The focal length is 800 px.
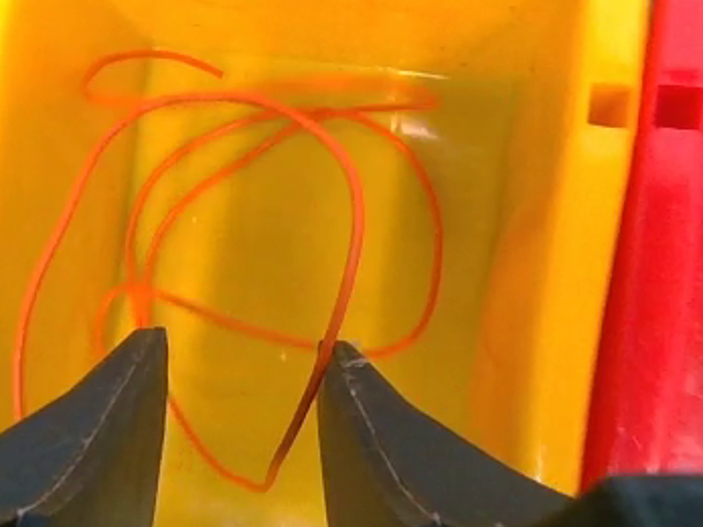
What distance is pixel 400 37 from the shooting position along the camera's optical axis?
180 millimetres

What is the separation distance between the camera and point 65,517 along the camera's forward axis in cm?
7.1

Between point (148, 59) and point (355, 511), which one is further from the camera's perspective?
point (148, 59)

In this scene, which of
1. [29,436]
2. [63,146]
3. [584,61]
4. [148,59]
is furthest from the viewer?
[148,59]

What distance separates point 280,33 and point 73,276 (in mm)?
76

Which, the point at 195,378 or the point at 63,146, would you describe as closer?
the point at 63,146

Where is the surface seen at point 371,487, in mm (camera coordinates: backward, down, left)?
(-86, 24, -2)

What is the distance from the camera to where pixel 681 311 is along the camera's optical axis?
130 millimetres

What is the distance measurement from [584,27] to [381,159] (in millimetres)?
82

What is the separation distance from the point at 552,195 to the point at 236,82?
102mm

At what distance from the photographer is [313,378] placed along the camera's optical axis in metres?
0.198

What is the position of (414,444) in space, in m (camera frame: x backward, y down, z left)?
(-0.093, 0.021, -0.007)

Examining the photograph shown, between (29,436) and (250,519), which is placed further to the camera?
(250,519)

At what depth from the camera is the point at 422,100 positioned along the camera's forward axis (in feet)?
0.673

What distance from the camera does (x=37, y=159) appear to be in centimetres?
15.7

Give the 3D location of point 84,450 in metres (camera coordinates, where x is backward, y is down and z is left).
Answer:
(-0.086, 0.021, 0.030)

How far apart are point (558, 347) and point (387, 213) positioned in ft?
0.278

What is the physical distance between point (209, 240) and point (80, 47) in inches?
2.51

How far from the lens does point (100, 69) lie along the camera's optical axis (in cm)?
17.9

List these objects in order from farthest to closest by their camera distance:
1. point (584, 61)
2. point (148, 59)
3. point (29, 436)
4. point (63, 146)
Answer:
point (148, 59), point (63, 146), point (584, 61), point (29, 436)

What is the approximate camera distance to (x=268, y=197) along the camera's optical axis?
210 mm

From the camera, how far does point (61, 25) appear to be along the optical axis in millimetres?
156

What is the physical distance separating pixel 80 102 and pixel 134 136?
0.036 m
